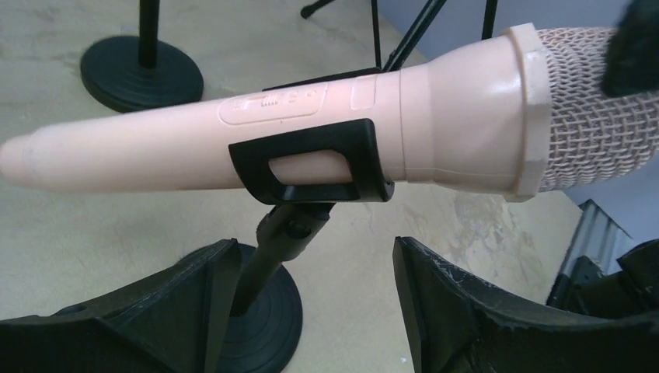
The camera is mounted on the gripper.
the short black round-based pole at (267, 260) sideways distance from gripper - Left: 0.026 meters.
the pink toy microphone at (311, 111) observed depth - 0.098 meters.
